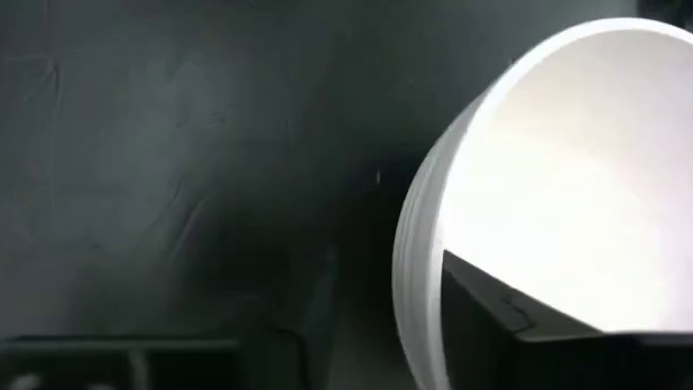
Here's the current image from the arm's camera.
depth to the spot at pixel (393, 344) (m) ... 0.163
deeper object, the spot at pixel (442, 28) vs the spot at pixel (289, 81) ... spot at pixel (442, 28)
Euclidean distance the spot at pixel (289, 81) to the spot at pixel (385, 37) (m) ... 0.052
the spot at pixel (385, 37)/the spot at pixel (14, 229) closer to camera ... spot at pixel (14, 229)
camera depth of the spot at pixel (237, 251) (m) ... 0.144
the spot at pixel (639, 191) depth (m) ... 0.139
